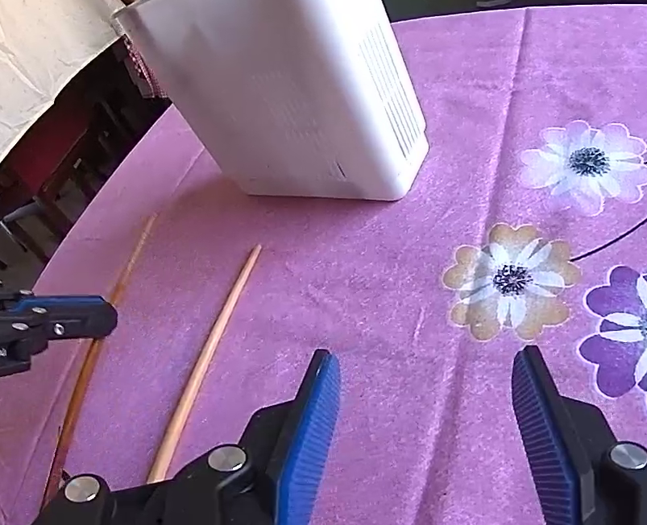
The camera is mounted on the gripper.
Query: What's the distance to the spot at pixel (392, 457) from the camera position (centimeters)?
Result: 18.7 centimeters
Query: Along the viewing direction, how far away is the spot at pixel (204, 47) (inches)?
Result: 9.1 inches
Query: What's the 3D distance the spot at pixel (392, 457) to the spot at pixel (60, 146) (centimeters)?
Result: 186.6 centimeters
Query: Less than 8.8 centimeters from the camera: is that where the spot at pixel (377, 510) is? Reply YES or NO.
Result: NO
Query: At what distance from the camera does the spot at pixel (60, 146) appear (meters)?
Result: 1.656 meters
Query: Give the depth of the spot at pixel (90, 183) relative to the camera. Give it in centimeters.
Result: 226.6 centimeters
